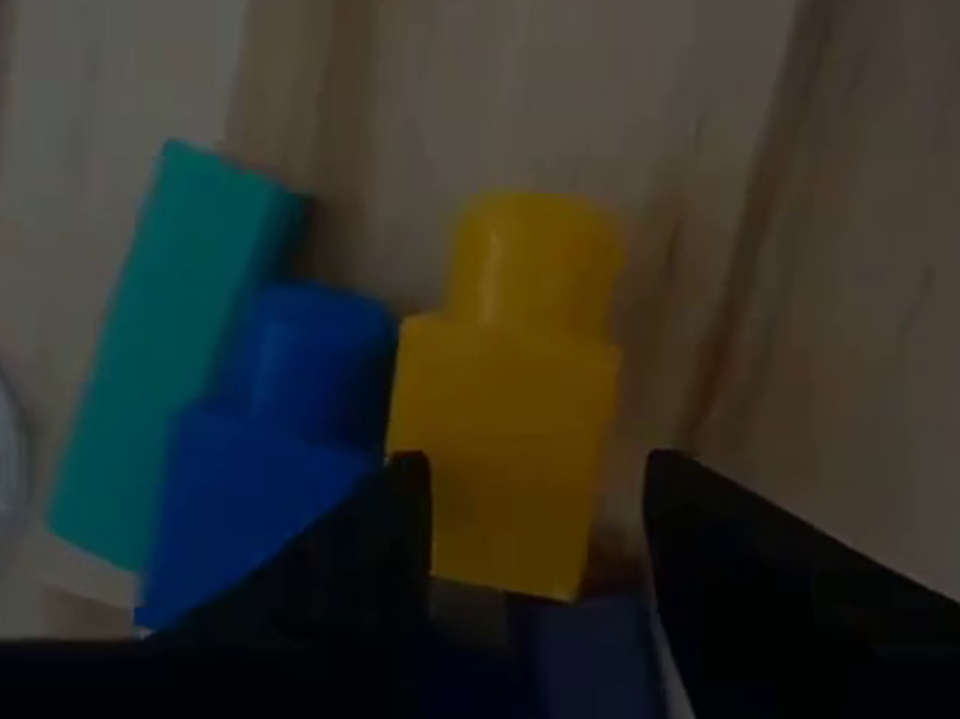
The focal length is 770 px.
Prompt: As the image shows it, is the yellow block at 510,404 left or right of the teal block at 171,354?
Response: Right.

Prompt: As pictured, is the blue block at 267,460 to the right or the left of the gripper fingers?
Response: Left.

